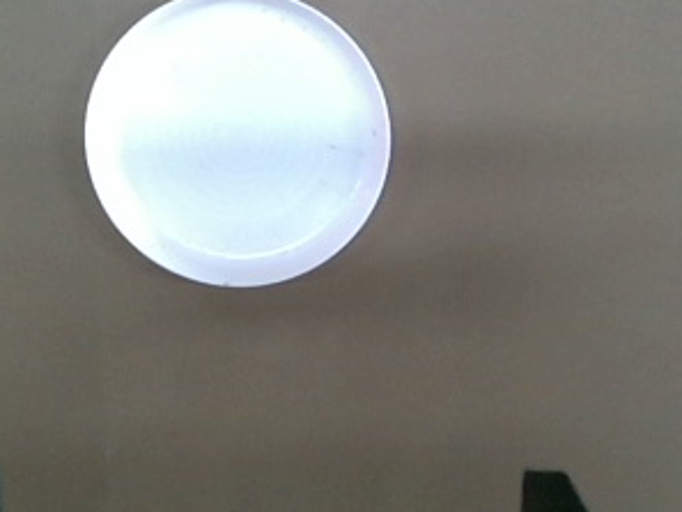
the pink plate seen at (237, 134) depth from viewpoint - 0.552m
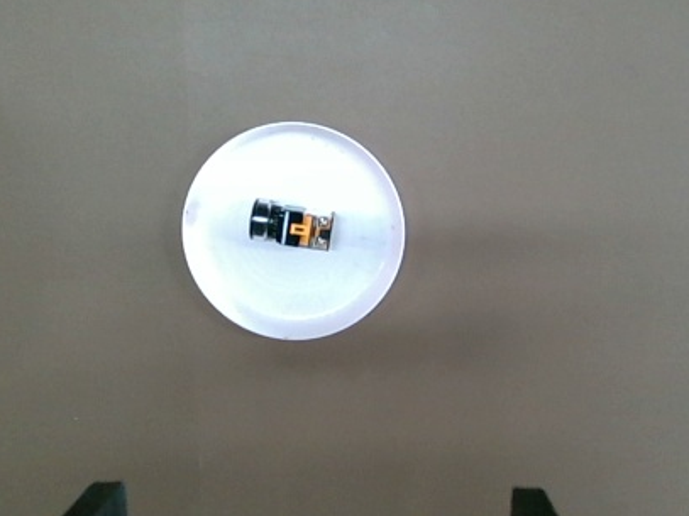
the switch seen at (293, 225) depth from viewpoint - 0.540m
